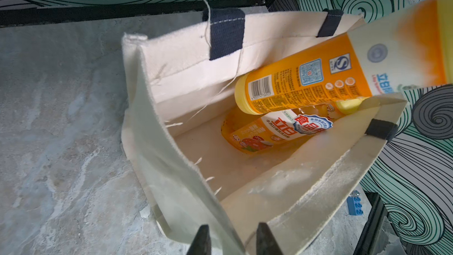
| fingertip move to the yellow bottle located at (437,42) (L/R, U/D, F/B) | Right by 12 cm, then up by 8 cm, then forward by 6 cm. |
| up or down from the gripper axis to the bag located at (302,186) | Down. |
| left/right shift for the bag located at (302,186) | Right by 7 cm. |
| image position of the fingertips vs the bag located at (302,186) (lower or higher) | Lower. |
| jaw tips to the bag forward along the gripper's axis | 8 cm. |
